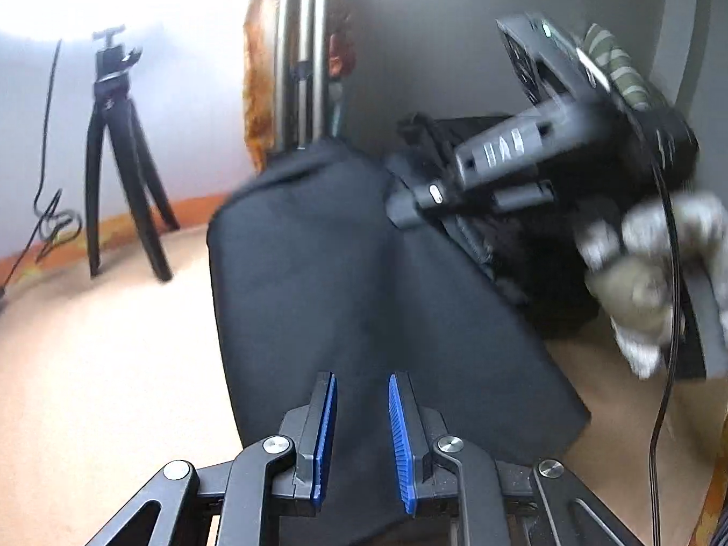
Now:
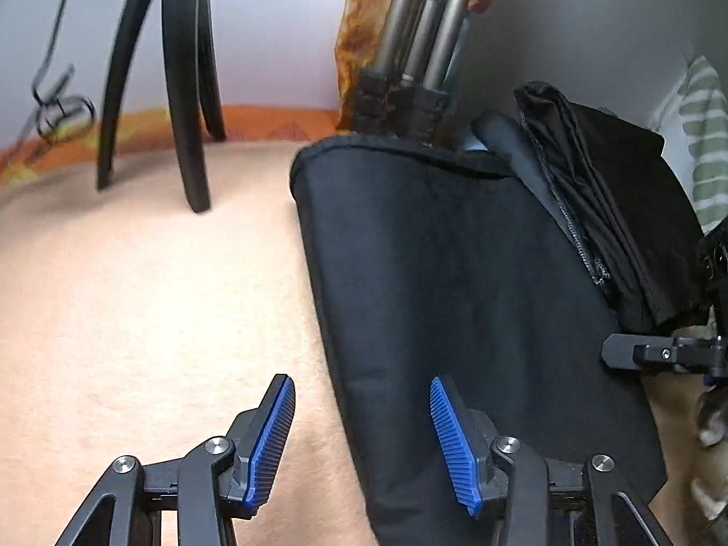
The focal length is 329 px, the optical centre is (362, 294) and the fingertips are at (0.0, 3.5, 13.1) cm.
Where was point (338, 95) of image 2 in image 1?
[259, 176]
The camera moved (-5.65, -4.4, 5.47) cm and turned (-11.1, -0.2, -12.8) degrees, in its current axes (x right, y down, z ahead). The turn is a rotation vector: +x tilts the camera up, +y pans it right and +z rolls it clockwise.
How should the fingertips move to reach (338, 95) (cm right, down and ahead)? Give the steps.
Match in image 1: (259, 176)
Lens distortion: too large to triangulate
Depth ~ 27.4 cm
Right of the camera ~ -2.3 cm
Down from the camera ~ -19.2 cm
From the fingertips = (right, down, depth) - fingertips = (-2.3, -19.2, 27.4) - (0.0, 3.5, 13.1) = (-2.3, -22.7, 14.3) cm
Between the fingers? no
